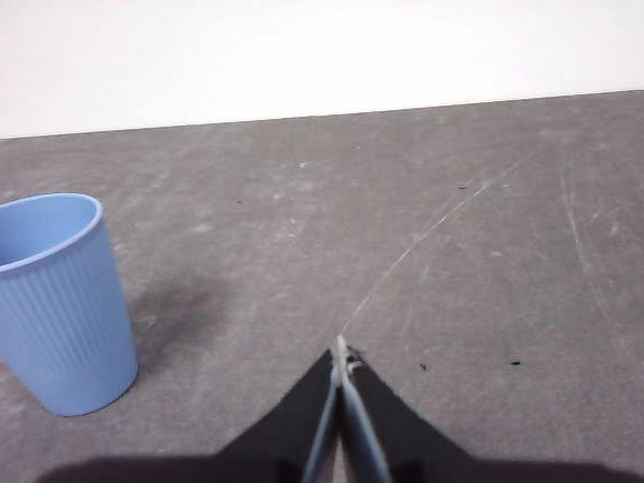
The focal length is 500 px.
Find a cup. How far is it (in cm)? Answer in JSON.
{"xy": [51, 311], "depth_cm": 21.9}
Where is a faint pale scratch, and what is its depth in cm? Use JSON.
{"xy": [491, 182], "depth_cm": 48.3}
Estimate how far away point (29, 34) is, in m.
0.674
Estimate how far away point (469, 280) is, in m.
0.356
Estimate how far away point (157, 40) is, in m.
0.669
